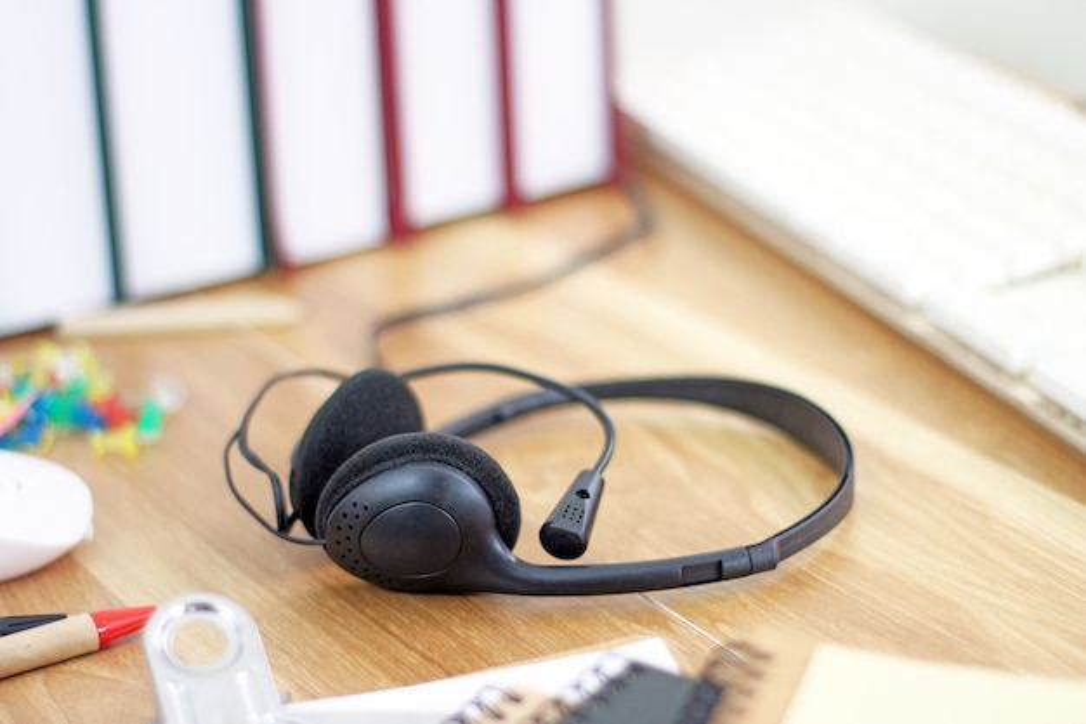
Question: In three-dimensional space, how far apart are the headphone ear cup at pixel column 427, row 454 and the pen cap at pixel column 120, row 622?
1. 154 millimetres
2. 107 millimetres
Answer: 2. 107 millimetres

Question: Give me a length estimate for the black headphone.
1. 454 millimetres
2. 293 millimetres
3. 189 millimetres
4. 122 millimetres
Answer: 3. 189 millimetres

Question: How wide does the pen cap at pixel column 120, row 622 measure?
Answer: 8 millimetres

Question: distance camera the pen cap at pixel column 120, row 622
1. 707 millimetres
2. 1047 millimetres
Answer: 1. 707 millimetres

Question: Please tell me the depth of the headphone ear cup at pixel column 427, row 454 as seen from the camera.
1. 698 millimetres
2. 1333 millimetres
3. 365 millimetres
Answer: 1. 698 millimetres

